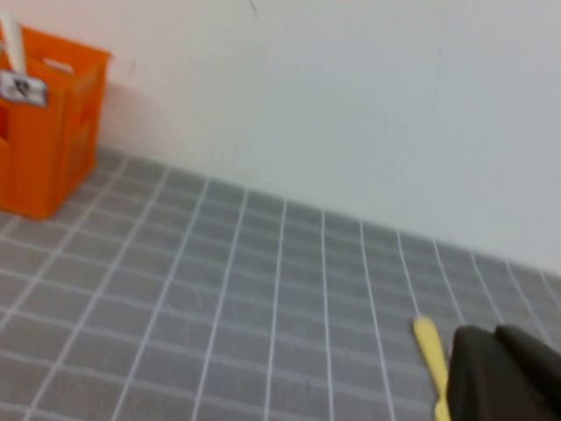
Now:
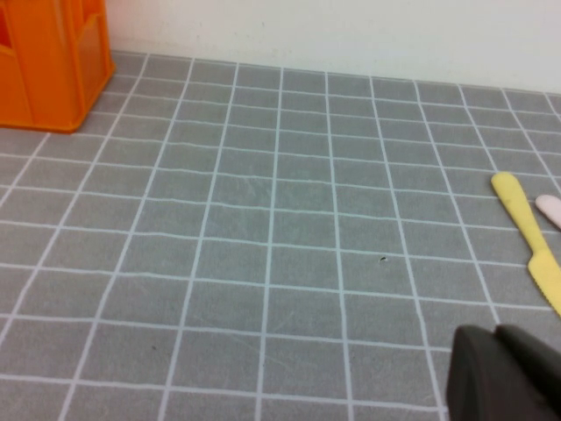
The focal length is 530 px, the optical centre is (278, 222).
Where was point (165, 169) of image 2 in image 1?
[122, 269]
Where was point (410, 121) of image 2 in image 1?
[352, 258]
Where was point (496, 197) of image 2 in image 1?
[415, 342]
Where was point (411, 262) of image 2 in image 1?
[333, 394]
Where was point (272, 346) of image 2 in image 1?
out of view
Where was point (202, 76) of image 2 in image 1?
[173, 184]
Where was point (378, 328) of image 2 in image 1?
out of view
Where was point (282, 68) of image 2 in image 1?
[247, 188]
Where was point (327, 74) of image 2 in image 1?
[286, 200]
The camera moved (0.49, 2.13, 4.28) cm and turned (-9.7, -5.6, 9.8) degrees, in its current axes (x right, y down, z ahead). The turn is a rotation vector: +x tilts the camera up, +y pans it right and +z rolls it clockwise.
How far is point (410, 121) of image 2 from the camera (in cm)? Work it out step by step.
Same point in image 1: (352, 258)
Lens distortion: small
Corrected for the turn = (352, 258) rotated by (9.7, 5.6, -9.8) degrees = (404, 150)
Shift in y = 150 - 121 = 29 px
Pixels from centre = 150 - 222 = -72 px
Depth = (focal length * move down - pixels from centre * move ahead) / shift = (530 * 2.13 - (-72) * 4.28) / 29 = (1128.9 - (-308.16)) / 29 = 1437.06 / 29 = 49.6 cm
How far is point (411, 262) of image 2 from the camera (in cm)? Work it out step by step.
Same point in image 1: (333, 394)
Lens distortion: small
Corrected for the turn = (333, 394) rotated by (9.7, 5.6, -9.8) degrees = (403, 286)
Shift in y = 286 - 262 = 24 px
Pixels from centre = 286 - 222 = 64 px
Depth = (focal length * move down - pixels from centre * move ahead) / shift = (530 * 2.13 - 64 * 4.28) / 24 = (1128.9 - 273.92) / 24 = 854.98 / 24 = 35.6 cm
